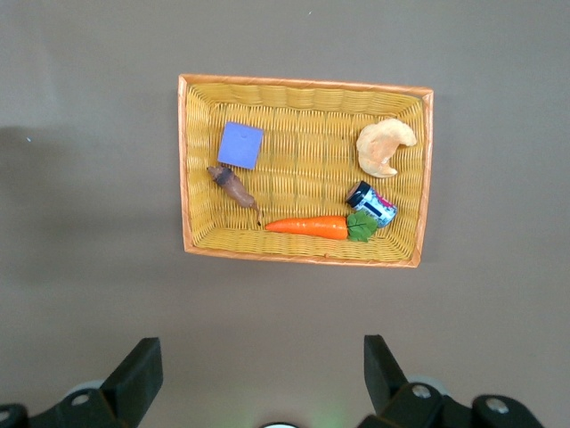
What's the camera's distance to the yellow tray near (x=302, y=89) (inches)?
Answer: 20.9 inches.
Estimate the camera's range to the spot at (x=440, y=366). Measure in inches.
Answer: 25.9 inches.
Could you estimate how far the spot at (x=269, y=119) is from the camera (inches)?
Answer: 23.2 inches.
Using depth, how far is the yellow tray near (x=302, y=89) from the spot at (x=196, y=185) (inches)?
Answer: 9.0 inches.
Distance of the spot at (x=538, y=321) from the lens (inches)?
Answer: 25.2 inches.
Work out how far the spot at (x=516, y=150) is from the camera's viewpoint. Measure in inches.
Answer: 23.3 inches.
